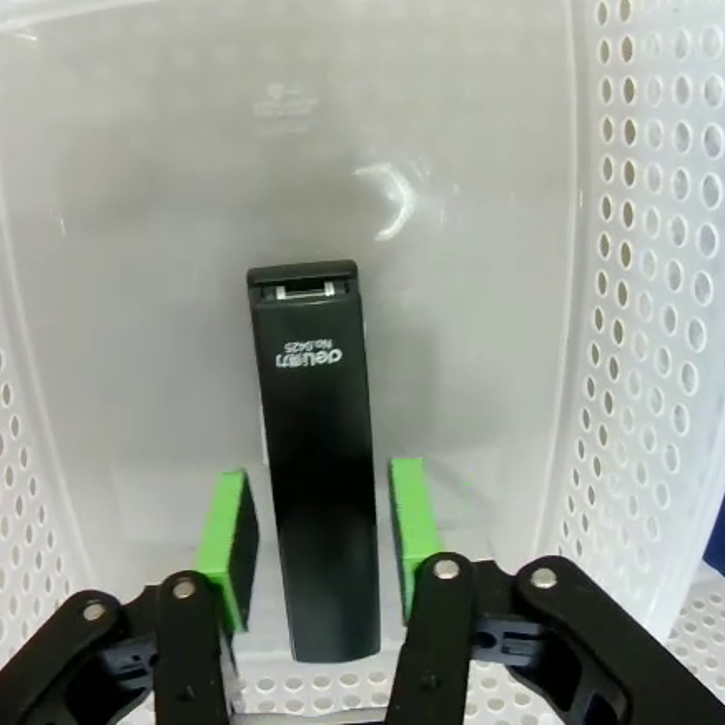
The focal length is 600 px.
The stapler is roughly 3 centimetres across.
